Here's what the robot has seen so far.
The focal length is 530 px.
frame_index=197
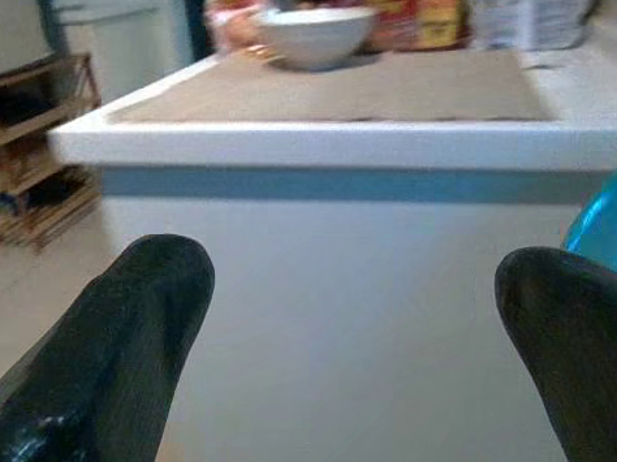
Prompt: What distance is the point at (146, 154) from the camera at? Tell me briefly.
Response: About 19 inches from the camera.

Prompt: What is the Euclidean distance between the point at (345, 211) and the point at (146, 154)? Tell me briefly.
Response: roughly 7 inches

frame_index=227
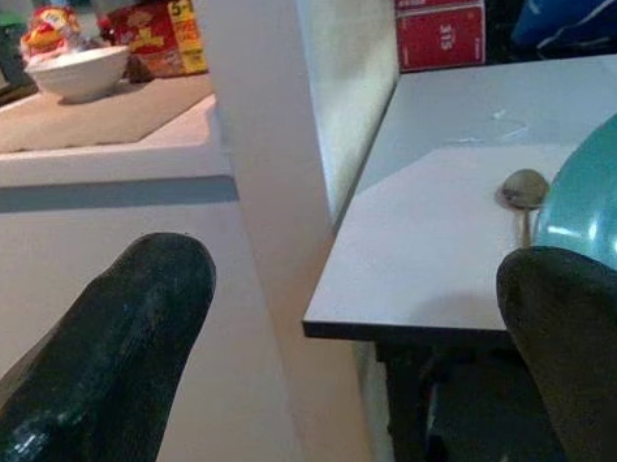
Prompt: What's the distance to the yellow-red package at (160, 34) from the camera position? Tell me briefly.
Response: 33 inches from the camera.

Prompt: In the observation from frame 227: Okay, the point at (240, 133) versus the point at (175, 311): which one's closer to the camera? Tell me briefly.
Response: The point at (175, 311), by the look of it.

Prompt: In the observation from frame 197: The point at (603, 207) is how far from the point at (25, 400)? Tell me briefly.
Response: Looks like 9 inches.

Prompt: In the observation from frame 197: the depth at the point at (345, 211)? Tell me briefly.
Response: Its depth is about 18 inches.

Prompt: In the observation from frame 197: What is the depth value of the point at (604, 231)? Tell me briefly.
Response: Its depth is about 9 inches.

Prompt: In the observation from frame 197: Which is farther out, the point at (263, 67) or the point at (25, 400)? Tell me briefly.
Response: The point at (263, 67) is more distant.

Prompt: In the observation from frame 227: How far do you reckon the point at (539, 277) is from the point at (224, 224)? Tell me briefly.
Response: Close to 18 inches.

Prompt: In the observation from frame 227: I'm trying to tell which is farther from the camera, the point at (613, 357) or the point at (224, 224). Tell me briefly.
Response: The point at (224, 224) is farther.

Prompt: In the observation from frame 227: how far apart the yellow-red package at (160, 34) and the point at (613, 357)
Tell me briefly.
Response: About 34 inches.

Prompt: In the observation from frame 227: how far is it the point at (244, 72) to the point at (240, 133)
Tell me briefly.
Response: Approximately 2 inches.

